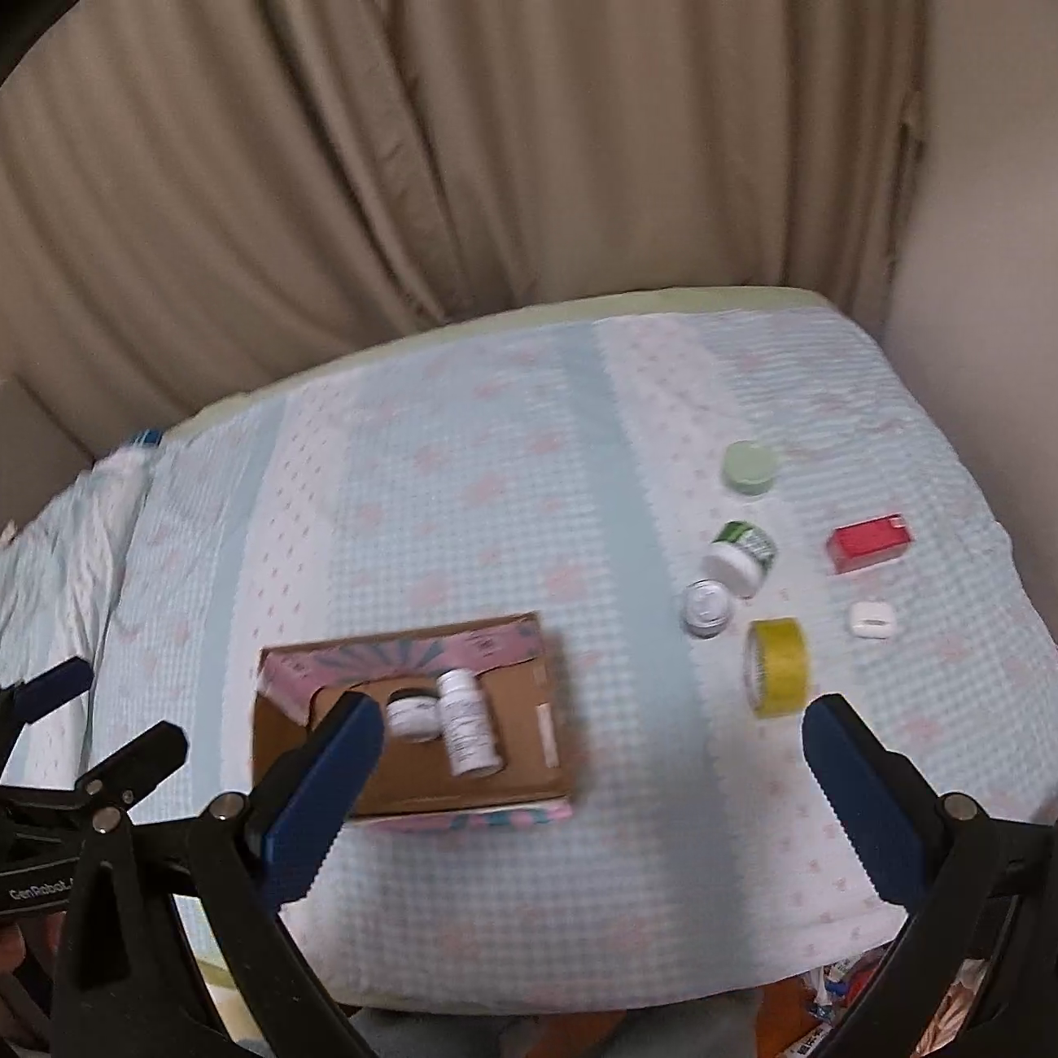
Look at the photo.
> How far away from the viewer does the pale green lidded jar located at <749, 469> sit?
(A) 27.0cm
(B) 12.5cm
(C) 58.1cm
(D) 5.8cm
(C) 58.1cm
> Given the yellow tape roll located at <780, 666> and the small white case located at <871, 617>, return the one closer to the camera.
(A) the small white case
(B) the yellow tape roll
(B) the yellow tape roll
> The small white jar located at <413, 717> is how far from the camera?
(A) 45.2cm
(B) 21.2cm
(A) 45.2cm
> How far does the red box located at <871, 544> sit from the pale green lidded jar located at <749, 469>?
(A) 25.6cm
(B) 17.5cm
(B) 17.5cm
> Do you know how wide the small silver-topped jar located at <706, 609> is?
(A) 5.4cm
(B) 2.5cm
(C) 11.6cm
(A) 5.4cm
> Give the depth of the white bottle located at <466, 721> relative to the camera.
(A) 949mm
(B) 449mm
(B) 449mm
